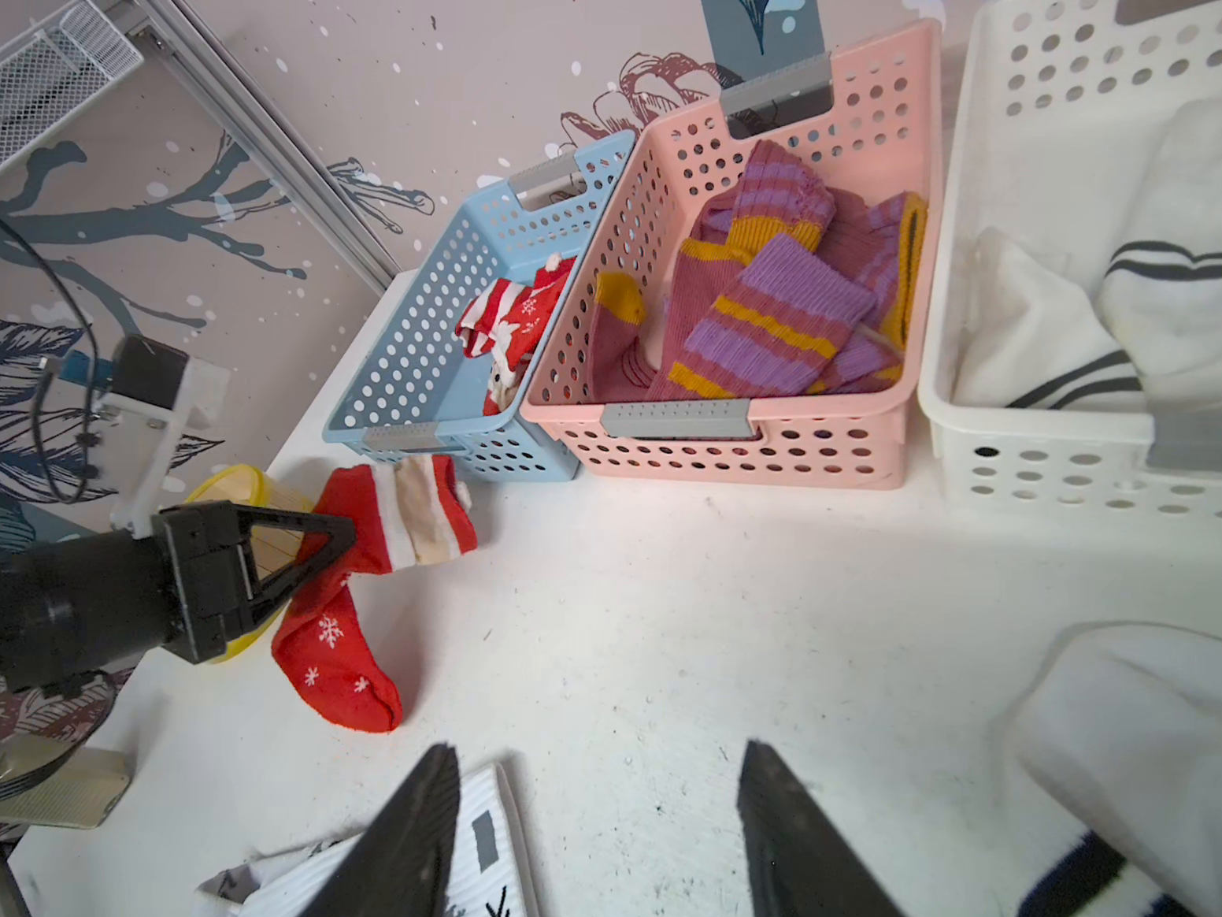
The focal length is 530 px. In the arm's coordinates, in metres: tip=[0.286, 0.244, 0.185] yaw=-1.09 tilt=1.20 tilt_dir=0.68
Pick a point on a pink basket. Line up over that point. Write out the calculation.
Pink basket: pixel (830, 438)
Where the gripper would land: (783, 867)
Offset right in the image: about 0.063 m
Offset up in the image: about 0.150 m
Image right, in the arm's axes = (cos(yaw), sin(yaw)) = (cos(-1.09), sin(-1.09)) = (0.462, -0.887)
Image up, in the arm's axes = (-sin(yaw), cos(yaw)) = (0.887, 0.462)
Move = offset right * image right + offset up * image up = 0.063 * (0.462, -0.887) + 0.150 * (0.887, 0.462) = (0.162, 0.013) m
Goal = tip + move = (0.286, 0.244) + (0.162, 0.013) = (0.448, 0.257) m
Distance to move = sqrt(0.162^2 + 0.013^2) = 0.163 m
Already lined up (within 0.02 m)? 0.163 >= 0.02, so no
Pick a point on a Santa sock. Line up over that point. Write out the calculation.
Santa sock: pixel (405, 503)
Where the gripper would land: (783, 867)
Offset right in the image: about -0.195 m
Offset up in the image: about 0.185 m
Image right, in the arm's axes = (cos(yaw), sin(yaw)) = (cos(-1.09), sin(-1.09)) = (0.462, -0.887)
Image up, in the arm's axes = (-sin(yaw), cos(yaw)) = (0.887, 0.462)
Move = offset right * image right + offset up * image up = -0.195 * (0.462, -0.887) + 0.185 * (0.887, 0.462) = (0.074, 0.258) m
Goal = tip + move = (0.286, 0.244) + (0.074, 0.258) = (0.360, 0.502) m
Distance to move = sqrt(0.074^2 + 0.258^2) = 0.268 m
Already lined up (within 0.02 m)? 0.268 >= 0.02, so no
